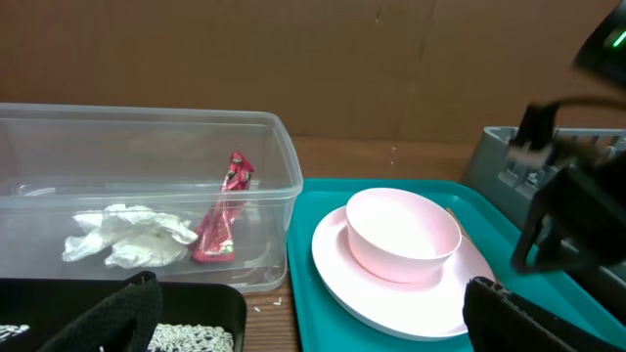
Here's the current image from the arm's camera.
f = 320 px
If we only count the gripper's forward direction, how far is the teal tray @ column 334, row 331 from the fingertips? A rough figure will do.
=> 0.11 m.
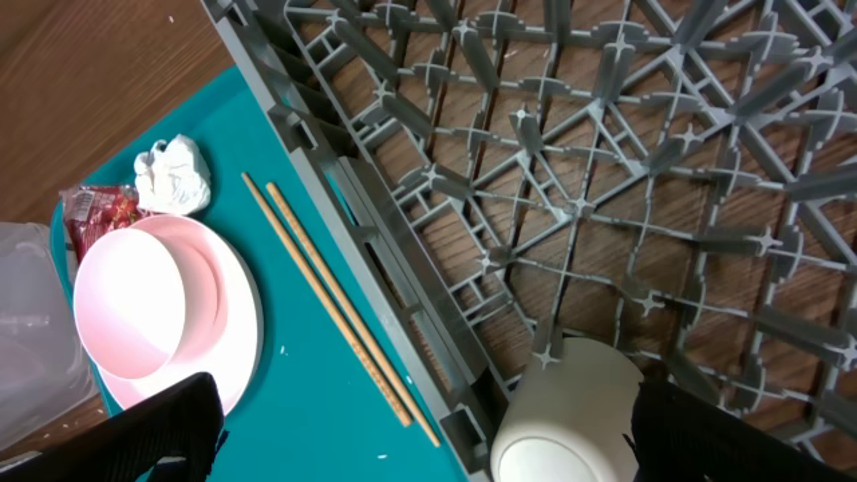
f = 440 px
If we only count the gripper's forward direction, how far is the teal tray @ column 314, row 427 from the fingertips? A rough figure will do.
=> 0.18 m.
